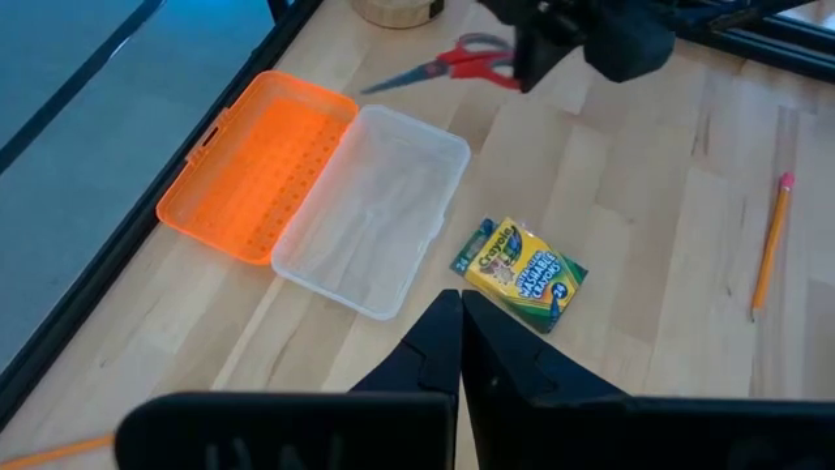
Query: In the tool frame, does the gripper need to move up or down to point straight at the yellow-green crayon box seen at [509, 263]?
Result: down
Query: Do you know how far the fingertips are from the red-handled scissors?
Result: approx. 35.2cm
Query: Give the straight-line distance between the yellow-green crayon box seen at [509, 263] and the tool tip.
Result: approx. 31.3cm
